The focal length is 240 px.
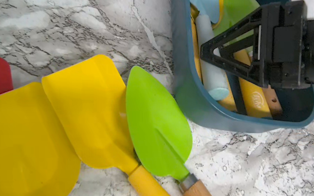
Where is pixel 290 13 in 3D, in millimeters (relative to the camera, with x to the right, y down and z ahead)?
(106, -62, 178)

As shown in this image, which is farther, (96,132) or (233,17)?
(233,17)

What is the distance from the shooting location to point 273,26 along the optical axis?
183 mm

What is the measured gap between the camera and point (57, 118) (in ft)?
0.655

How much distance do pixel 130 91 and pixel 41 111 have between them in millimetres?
72

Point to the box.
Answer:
(222, 118)

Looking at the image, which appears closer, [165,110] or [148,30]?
[165,110]

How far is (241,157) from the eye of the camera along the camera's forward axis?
0.265 meters

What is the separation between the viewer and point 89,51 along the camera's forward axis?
0.247 m

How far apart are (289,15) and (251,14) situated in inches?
1.18

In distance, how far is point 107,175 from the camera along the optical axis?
0.215m

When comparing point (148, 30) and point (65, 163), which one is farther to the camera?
point (148, 30)

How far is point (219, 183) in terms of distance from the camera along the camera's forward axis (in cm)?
24.6

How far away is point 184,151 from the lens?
237mm

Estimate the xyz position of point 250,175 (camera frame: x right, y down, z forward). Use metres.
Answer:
(0.104, 0.080, 0.261)

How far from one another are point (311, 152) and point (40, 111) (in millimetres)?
319

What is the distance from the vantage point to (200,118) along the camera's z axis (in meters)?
0.240
